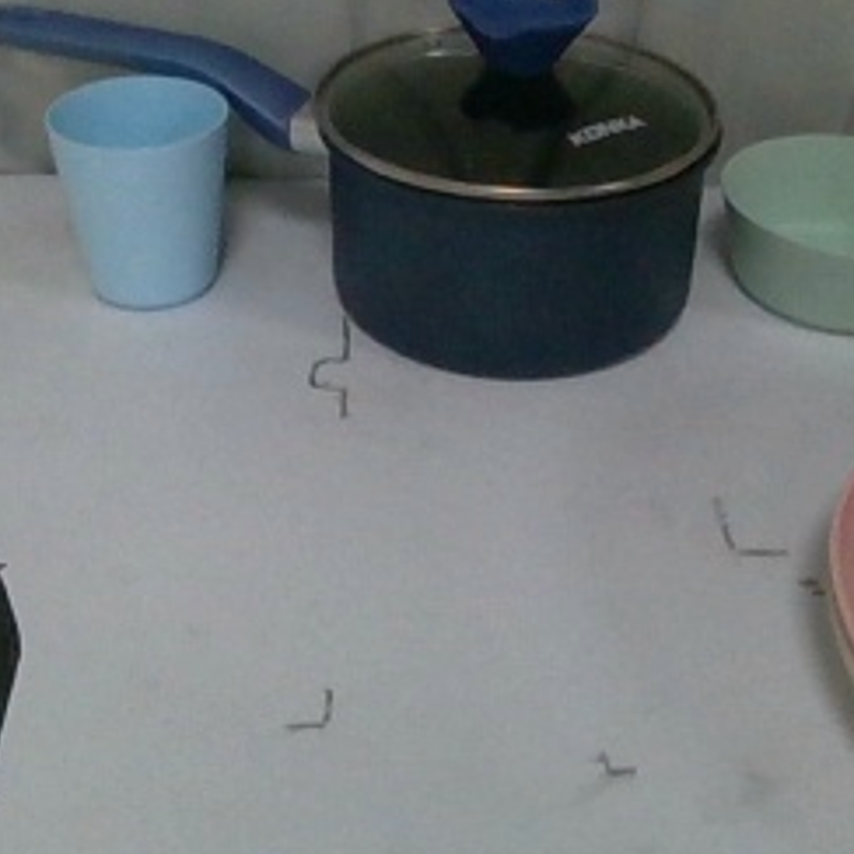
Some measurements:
How long is the light blue cup located at <134, 138>, measured along its longest visible side?
[a] 10 cm
[b] 5 cm
Answer:
[a] 10 cm
